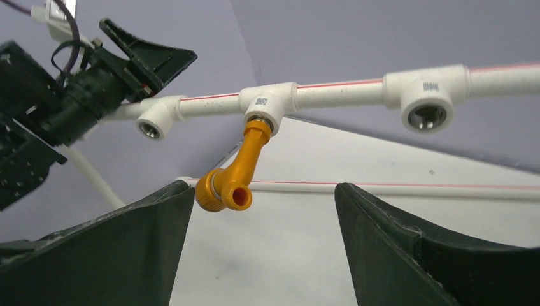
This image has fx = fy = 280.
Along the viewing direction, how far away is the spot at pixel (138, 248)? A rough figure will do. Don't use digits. Eight centimetres
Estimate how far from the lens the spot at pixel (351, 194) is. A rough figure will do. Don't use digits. Twelve centimetres
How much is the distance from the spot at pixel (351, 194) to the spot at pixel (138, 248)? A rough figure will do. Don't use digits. Nine centimetres
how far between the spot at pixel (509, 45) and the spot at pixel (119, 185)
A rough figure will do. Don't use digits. Eighty-five centimetres
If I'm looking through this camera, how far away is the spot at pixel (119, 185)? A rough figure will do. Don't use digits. Sixty-eight centimetres
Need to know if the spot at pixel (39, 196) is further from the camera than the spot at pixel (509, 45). Yes
